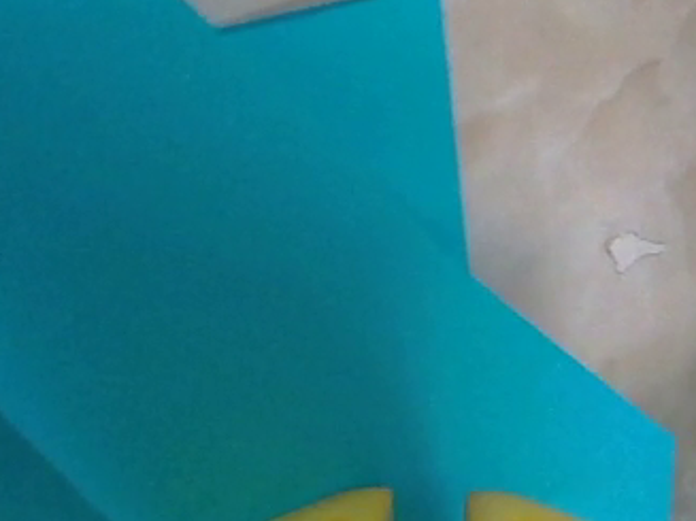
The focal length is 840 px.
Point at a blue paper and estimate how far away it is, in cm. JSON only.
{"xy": [173, 234], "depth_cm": 7.6}
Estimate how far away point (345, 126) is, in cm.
9.0
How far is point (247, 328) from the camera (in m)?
0.081
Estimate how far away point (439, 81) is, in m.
0.098
